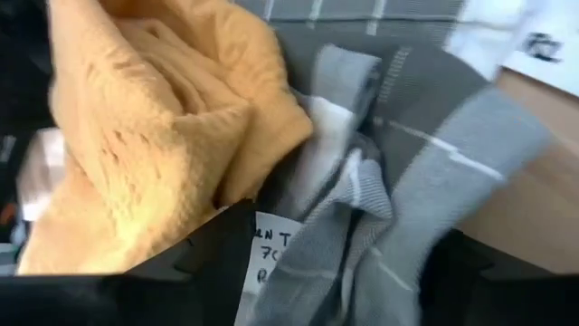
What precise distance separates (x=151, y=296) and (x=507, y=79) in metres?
0.113

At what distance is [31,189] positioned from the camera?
359 millimetres

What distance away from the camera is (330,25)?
0.420 feet

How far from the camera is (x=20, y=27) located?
19.6 cm

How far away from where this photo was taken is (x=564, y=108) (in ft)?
0.277

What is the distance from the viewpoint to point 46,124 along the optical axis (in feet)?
0.632

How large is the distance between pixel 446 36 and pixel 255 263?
0.358ft

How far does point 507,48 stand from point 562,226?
2.24 inches

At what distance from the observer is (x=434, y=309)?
7.0 cm

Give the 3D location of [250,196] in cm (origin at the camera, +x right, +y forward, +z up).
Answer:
(-1.5, 11.4, -1.2)

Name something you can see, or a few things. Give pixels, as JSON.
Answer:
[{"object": "white sewn label", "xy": [272, 254]}]

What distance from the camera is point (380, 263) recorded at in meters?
0.090

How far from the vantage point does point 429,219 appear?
0.078 m

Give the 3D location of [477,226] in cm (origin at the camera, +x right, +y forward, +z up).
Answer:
(6.2, 9.6, -2.1)

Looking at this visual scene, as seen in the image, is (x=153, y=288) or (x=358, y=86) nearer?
(x=153, y=288)

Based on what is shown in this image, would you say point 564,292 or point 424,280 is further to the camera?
point 424,280

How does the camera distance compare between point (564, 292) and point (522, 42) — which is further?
point (522, 42)
